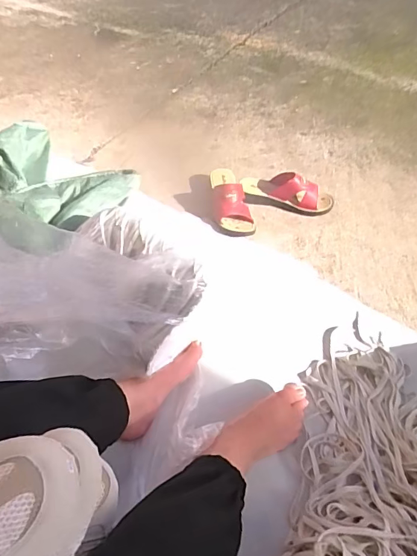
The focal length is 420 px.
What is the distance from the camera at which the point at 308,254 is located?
961 millimetres

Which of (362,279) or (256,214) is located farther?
(256,214)

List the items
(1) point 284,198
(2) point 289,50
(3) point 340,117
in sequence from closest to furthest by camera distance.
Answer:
(1) point 284,198 → (3) point 340,117 → (2) point 289,50

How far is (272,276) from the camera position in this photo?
909 millimetres

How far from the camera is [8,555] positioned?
0.830 ft

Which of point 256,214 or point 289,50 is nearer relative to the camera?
point 256,214

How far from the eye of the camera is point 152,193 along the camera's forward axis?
108.8 centimetres

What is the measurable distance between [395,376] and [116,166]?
849 millimetres

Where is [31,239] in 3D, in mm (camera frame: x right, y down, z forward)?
(-315, -68, 743)

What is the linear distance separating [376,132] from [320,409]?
97.3 centimetres

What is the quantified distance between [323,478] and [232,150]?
895mm

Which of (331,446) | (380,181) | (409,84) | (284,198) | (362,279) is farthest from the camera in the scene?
(409,84)

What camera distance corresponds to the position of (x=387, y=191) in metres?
1.137

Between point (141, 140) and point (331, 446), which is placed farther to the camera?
point (141, 140)

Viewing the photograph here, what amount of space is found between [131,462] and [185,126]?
102.1 cm

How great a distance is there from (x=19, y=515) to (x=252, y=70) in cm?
167.5

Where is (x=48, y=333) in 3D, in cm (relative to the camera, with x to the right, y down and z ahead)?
(-24.0, 8.3, 62.7)

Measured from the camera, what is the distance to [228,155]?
3.915 ft

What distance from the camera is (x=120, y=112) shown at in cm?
136.5

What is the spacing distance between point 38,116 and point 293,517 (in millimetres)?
1287

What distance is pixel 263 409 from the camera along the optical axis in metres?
0.661

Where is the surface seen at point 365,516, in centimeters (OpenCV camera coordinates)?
(21.6, 32.7, 57.4)

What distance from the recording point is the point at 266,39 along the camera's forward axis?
6.004ft
